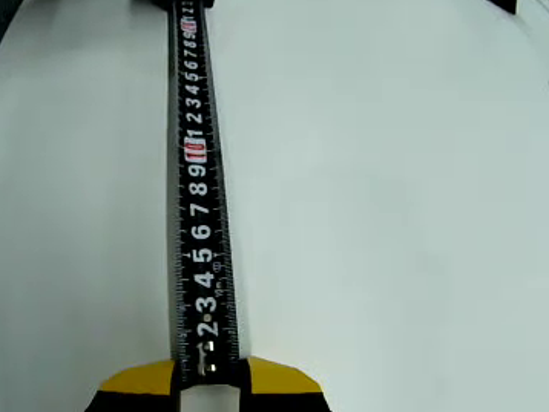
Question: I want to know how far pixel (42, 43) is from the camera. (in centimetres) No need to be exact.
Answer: 17

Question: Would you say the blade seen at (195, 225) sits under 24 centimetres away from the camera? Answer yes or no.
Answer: yes

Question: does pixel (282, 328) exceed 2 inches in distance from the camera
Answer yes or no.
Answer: yes

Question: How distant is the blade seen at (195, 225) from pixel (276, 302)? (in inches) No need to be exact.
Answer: 2

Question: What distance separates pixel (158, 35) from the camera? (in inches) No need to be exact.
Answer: 7

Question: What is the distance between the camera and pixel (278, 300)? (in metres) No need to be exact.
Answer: 0.14

